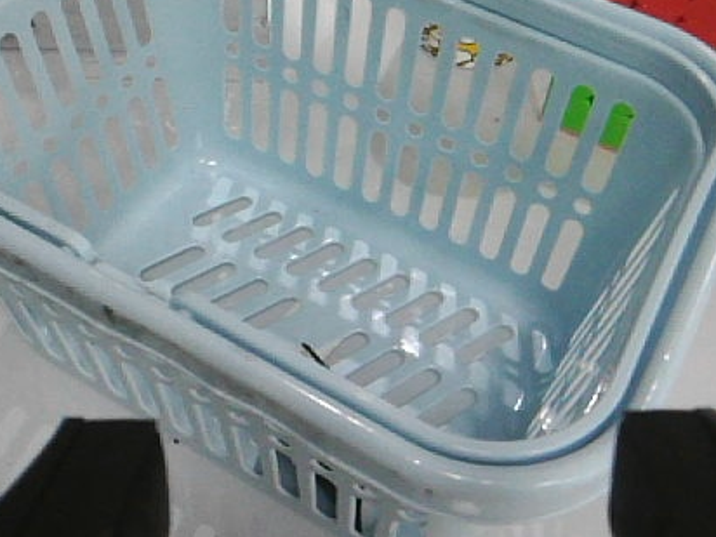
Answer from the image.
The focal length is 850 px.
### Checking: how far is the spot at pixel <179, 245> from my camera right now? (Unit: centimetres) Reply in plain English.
49.4 centimeters.

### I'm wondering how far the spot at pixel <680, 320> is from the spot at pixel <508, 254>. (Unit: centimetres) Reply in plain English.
~20.0 centimeters

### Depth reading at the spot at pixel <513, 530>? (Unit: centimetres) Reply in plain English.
About 41.6 centimeters from the camera.

